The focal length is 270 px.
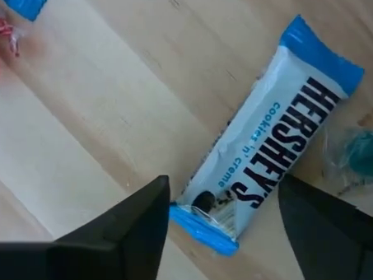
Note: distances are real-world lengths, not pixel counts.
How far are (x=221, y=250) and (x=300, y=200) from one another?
0.138 ft

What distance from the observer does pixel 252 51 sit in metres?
0.10

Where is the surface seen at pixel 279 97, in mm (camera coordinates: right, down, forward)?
(33, -15, 92)

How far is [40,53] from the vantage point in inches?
4.65

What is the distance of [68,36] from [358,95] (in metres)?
0.12

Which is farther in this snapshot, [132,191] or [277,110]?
[132,191]

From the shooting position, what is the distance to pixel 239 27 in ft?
0.33

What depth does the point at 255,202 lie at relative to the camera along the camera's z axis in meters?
0.10

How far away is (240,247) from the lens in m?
0.11

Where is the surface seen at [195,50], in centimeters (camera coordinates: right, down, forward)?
(0.4, -3.5, 10.6)

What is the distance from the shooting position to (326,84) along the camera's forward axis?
3.55 inches

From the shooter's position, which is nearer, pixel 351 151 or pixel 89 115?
pixel 351 151

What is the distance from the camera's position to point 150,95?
11.1cm

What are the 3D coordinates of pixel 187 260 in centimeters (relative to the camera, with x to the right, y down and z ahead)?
(0.0, 5.4, 11.8)

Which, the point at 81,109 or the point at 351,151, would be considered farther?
the point at 81,109

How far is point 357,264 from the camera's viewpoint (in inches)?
2.31

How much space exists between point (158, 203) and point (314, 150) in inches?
2.49

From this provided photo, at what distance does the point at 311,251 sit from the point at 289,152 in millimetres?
33

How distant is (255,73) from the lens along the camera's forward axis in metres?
0.10

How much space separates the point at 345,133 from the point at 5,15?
146 millimetres

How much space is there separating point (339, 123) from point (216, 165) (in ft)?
0.16
